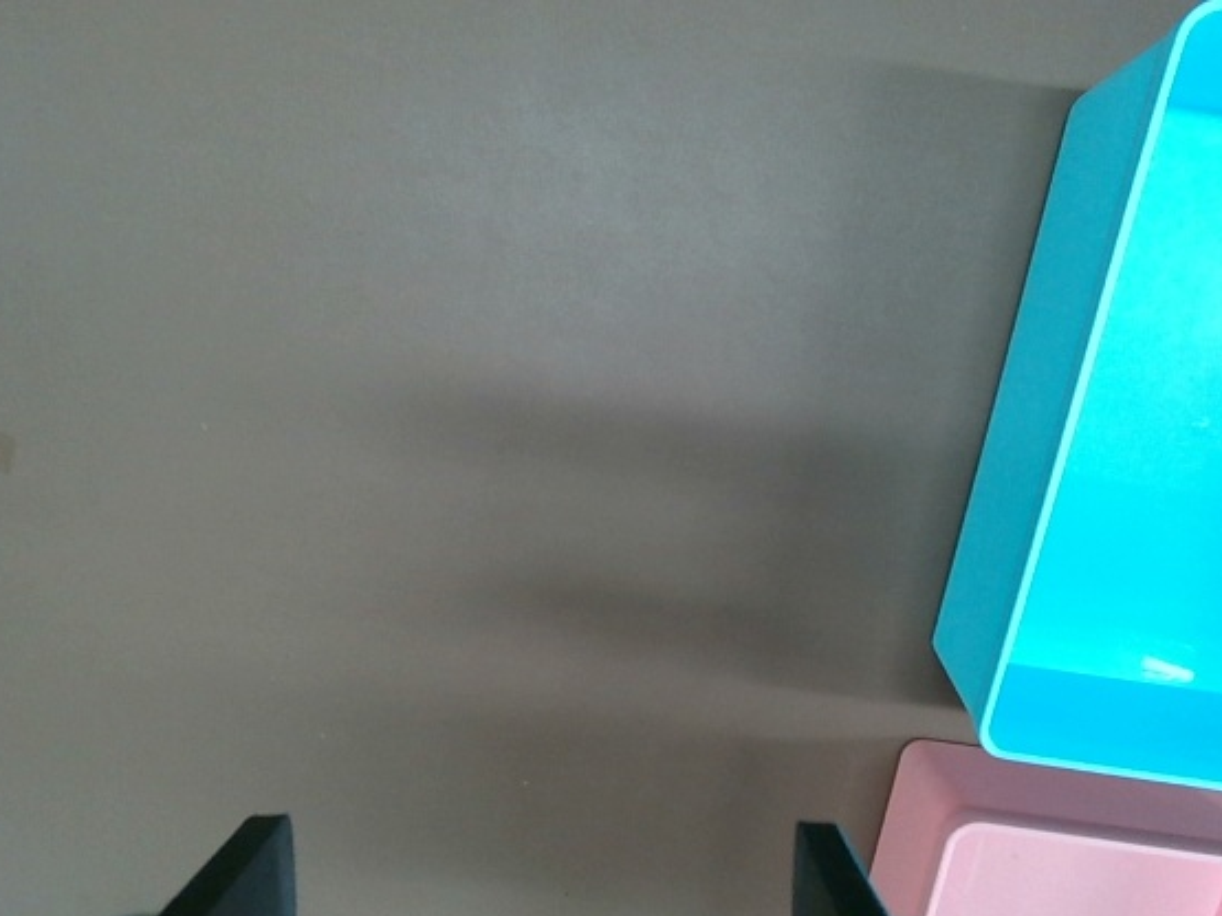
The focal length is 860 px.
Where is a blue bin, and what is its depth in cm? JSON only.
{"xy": [1124, 622], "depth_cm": 48.4}
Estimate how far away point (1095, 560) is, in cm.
47.5
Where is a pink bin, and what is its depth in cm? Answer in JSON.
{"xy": [1075, 875], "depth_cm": 52.5}
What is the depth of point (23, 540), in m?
0.492
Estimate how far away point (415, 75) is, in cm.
41.9
